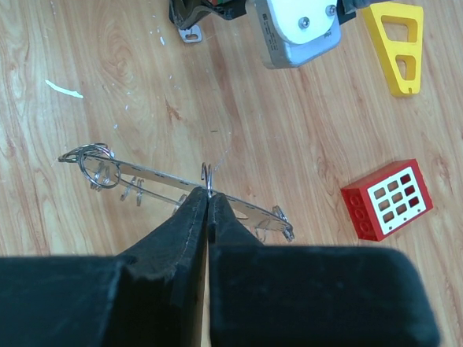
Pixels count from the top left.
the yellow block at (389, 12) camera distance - 0.439 m
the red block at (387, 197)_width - 0.067 m
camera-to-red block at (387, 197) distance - 0.377 m
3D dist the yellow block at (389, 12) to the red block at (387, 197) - 0.246 m
